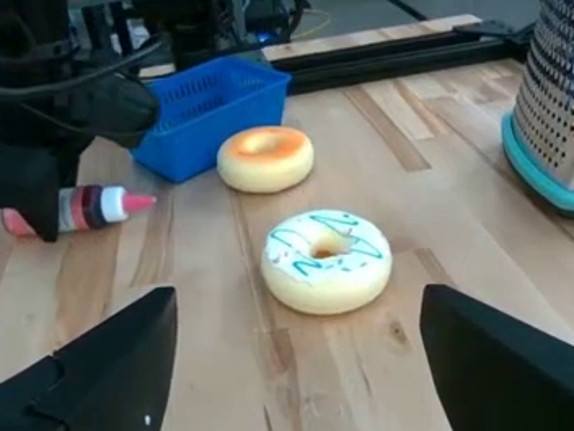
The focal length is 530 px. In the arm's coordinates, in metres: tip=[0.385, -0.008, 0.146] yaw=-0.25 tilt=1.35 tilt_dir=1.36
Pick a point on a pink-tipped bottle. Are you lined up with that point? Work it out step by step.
Pink-tipped bottle: pixel (90, 208)
Going straight down, the gripper lands: below the picture
Error right in the picture ~ -0.169 m
Error up in the picture ~ 0.277 m
Picture right, in the arm's axes = (cos(yaw), sin(yaw)) = (cos(-0.25), sin(-0.25)) = (0.969, -0.247)
Picture up, in the arm's axes = (-sin(yaw), cos(yaw)) = (0.247, 0.969)
Move = error right * picture right + error up * picture up = -0.169 * (0.969, -0.247) + 0.277 * (0.247, 0.969) = (-0.095, 0.310) m
Target = tip + move = (0.385, -0.008) + (-0.095, 0.310) = (0.290, 0.302) m
Distance to move = sqrt((-0.095)**2 + 0.310**2) = 0.324 m
Lined up (within 0.02 m)? 0.324 >= 0.02, so no
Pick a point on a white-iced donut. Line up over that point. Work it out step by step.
White-iced donut: pixel (325, 262)
Going straight down, the gripper lands: below the picture
Error right in the picture ~ 0.008 m
Error up in the picture ~ 0.172 m
Picture right, in the arm's axes = (cos(yaw), sin(yaw)) = (cos(-0.25), sin(-0.25)) = (0.969, -0.247)
Picture up, in the arm's axes = (-sin(yaw), cos(yaw)) = (0.247, 0.969)
Move = error right * picture right + error up * picture up = 0.008 * (0.969, -0.247) + 0.172 * (0.247, 0.969) = (0.050, 0.165) m
Target = tip + move = (0.385, -0.008) + (0.050, 0.165) = (0.435, 0.157) m
Distance to move = sqrt(0.050**2 + 0.165**2) = 0.172 m
Lined up before the move (within 0.02 m)? 0.172 >= 0.02, so no
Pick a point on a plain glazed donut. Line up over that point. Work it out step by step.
Plain glazed donut: pixel (264, 159)
Going straight down, the gripper lands: below the picture
Error right in the picture ~ -0.028 m
Error up in the picture ~ 0.310 m
Picture right, in the arm's axes = (cos(yaw), sin(yaw)) = (cos(-0.25), sin(-0.25)) = (0.969, -0.247)
Picture up, in the arm's axes = (-sin(yaw), cos(yaw)) = (0.247, 0.969)
Move = error right * picture right + error up * picture up = -0.028 * (0.969, -0.247) + 0.310 * (0.247, 0.969) = (0.049, 0.307) m
Target = tip + move = (0.385, -0.008) + (0.049, 0.307) = (0.434, 0.299) m
Distance to move = sqrt(0.049**2 + 0.307**2) = 0.311 m
Lined up before the move (within 0.02 m)? 0.311 >= 0.02, so no
